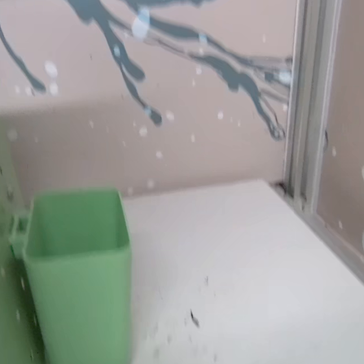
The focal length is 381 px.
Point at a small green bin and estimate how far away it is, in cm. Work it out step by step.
Location: (80, 281)
Edge pixels: (30, 291), (131, 281)
Size in the image = sqrt((131 - 30)^2 + (291 - 281)^2) = 101 px
Physical size ≈ 5.6 cm
Depth = focal length * physical size / size in the image = 381 * 5.6 / 101 = 21.1 cm
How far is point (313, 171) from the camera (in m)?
0.53
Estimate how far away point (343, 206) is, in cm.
47.8
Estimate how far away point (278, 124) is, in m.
0.53
